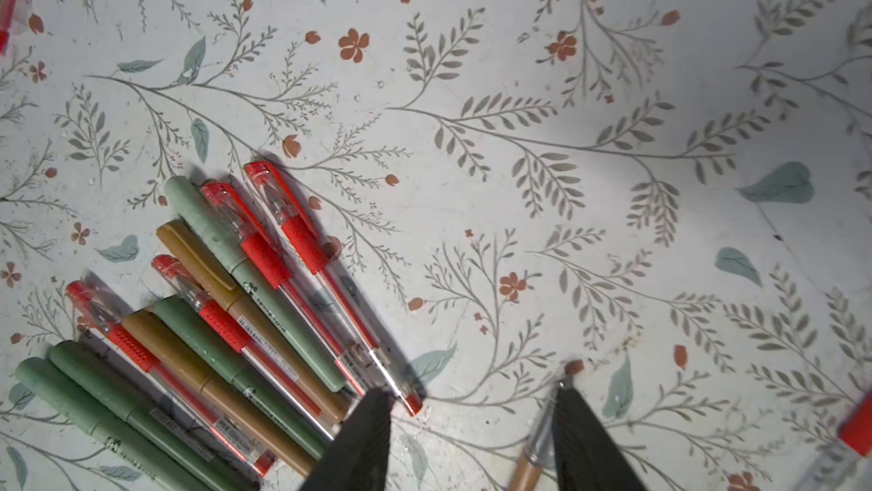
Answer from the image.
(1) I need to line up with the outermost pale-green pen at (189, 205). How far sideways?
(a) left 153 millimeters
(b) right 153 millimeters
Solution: a
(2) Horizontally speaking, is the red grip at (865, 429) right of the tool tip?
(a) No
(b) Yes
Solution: b
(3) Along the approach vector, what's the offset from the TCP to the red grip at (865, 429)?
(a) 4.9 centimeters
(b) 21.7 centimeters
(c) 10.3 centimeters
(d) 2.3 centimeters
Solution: a
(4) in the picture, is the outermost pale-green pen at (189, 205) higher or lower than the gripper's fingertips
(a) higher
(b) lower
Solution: a
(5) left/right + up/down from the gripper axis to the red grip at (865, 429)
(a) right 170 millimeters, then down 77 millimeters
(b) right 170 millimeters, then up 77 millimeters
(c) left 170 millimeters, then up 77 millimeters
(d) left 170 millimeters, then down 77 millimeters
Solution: a
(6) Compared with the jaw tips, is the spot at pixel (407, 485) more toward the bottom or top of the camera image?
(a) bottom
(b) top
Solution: a
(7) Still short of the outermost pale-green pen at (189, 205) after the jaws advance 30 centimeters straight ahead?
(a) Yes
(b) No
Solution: b
